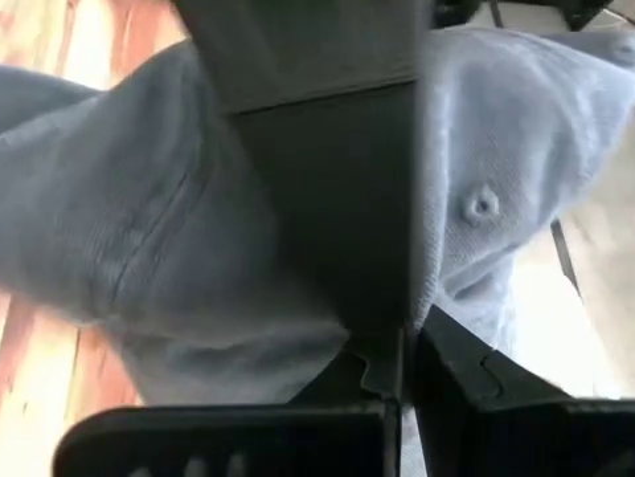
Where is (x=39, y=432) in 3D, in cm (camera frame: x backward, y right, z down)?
(-31.1, -18.7, 13.1)

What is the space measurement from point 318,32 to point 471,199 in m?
0.06

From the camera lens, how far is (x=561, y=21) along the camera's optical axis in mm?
2733

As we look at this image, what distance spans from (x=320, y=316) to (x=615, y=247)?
2.40 m

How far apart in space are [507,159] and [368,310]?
0.05m

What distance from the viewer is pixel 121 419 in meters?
0.04

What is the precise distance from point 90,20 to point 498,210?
491mm

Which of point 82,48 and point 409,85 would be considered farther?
point 82,48

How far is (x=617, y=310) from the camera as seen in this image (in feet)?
5.92

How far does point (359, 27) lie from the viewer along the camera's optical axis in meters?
0.06

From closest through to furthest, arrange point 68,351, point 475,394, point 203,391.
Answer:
point 475,394
point 203,391
point 68,351

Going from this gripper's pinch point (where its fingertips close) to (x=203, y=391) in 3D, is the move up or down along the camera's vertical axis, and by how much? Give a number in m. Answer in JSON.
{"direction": "down", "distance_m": 0.028}

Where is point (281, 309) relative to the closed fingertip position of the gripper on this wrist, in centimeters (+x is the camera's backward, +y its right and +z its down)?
(-0.9, -3.3, 0.0)

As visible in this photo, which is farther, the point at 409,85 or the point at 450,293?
the point at 450,293

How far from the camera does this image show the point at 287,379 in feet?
0.40

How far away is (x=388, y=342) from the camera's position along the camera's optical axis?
7.6 centimetres

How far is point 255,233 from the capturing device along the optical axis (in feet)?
0.38

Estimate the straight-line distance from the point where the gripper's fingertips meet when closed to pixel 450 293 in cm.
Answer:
1.5

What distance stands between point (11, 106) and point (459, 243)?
40.0cm

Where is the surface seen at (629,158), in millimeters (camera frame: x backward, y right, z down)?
(-2360, 1872, -483)

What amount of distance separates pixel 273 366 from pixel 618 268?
2340mm

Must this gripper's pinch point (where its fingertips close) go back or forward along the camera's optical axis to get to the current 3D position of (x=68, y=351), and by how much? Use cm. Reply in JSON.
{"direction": "forward", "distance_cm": 22.8}

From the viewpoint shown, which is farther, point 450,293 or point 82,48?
point 82,48

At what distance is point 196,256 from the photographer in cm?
12.2

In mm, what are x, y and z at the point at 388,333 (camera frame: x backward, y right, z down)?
(-81, 14, 18)

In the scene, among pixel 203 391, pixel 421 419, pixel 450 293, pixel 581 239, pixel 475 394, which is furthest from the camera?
pixel 581 239

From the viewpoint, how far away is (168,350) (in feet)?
0.45
